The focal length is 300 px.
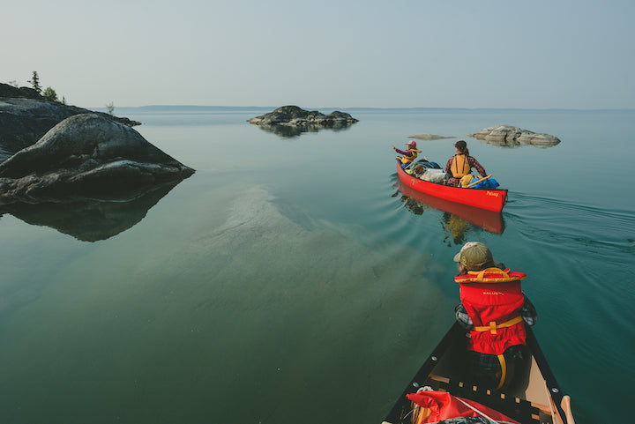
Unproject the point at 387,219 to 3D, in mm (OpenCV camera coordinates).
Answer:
(2622, 297, 11117)

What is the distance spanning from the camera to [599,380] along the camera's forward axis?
4.29 meters

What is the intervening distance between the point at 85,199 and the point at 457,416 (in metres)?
16.3

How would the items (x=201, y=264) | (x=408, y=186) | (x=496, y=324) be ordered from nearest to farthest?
(x=496, y=324)
(x=201, y=264)
(x=408, y=186)

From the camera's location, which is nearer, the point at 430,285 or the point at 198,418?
the point at 198,418

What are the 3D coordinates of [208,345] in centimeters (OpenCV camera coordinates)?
(-188, 230, 514)

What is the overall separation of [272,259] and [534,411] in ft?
20.0

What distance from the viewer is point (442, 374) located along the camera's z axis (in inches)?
152

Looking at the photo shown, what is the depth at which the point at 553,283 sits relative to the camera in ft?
22.3

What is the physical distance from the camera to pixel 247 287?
6836 mm

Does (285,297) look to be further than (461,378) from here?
Yes

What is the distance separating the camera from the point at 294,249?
870 centimetres

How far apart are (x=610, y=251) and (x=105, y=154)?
20740mm

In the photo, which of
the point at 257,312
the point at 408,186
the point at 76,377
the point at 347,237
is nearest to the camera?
the point at 76,377

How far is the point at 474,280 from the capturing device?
3684 millimetres

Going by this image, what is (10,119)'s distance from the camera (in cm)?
1752

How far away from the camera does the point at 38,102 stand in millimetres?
20250

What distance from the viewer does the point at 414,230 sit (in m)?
10.0

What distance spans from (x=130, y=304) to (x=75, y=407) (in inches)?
94.1

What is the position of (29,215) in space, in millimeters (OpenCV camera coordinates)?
(-11245, 138, 11609)

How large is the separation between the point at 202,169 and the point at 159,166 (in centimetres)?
380

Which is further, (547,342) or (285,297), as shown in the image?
(285,297)

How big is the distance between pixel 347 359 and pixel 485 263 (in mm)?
2584
